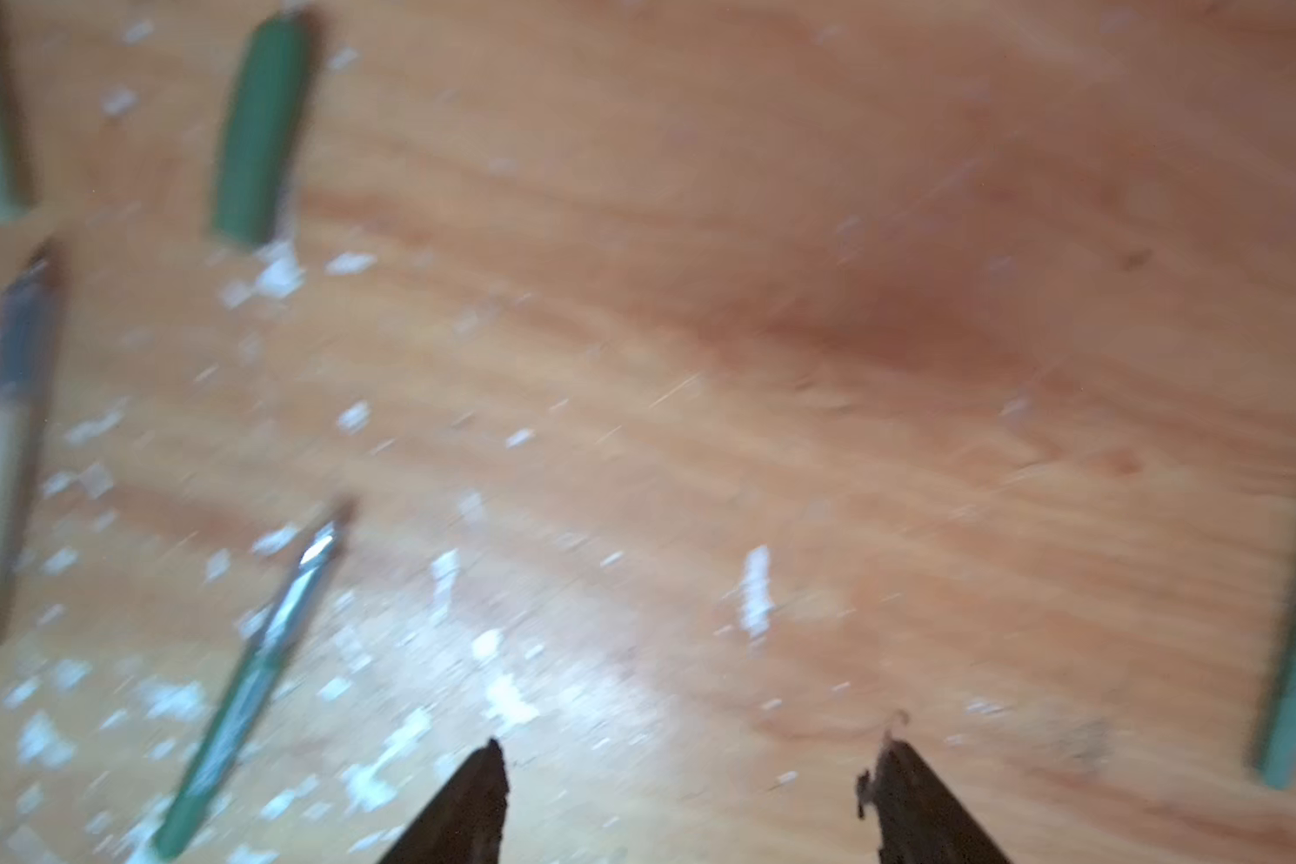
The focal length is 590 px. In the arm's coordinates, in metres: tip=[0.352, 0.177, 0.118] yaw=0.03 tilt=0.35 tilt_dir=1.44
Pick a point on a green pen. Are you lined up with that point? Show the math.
Green pen: at (268, 651)
Where the gripper would land: (668, 561)
Error right in the picture ≈ -0.129 m
Error up in the picture ≈ -0.025 m
Picture right, in the arm's axes = (cos(yaw), sin(yaw)) = (cos(0.03), sin(0.03)) = (1.000, 0.030)
Picture up, in the arm's axes = (-sin(yaw), cos(yaw)) = (-0.030, 1.000)
Move = error right × picture right + error up × picture up = -0.129 × (1.000, 0.030) + (-0.025) × (-0.030, 1.000) = (-0.128, -0.029) m
Target = tip + move = (0.352, 0.177) + (-0.128, -0.029) = (0.224, 0.148) m
Distance to move = √((-0.128)² + (-0.029)²) = 0.131 m
Lined up (within 0.02 m)? 0.131 ≥ 0.02, so no
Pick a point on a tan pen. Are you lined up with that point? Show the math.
Tan pen: at (1, 459)
Where the gripper would land: (668, 561)
Error right in the picture ≈ -0.195 m
Error up in the picture ≈ 0.035 m
Picture right, in the arm's axes = (cos(yaw), sin(yaw)) = (cos(0.03), sin(0.03)) = (1.000, 0.030)
Picture up, in the arm's axes = (-sin(yaw), cos(yaw)) = (-0.030, 1.000)
Move = error right × picture right + error up × picture up = -0.195 × (1.000, 0.030) + 0.035 × (-0.030, 1.000) = (-0.196, 0.029) m
Target = tip + move = (0.352, 0.177) + (-0.196, 0.029) = (0.156, 0.206) m
Distance to move = √((-0.196)² + 0.029²) = 0.198 m
Lined up (within 0.02 m)? 0.198 ≥ 0.02, so no
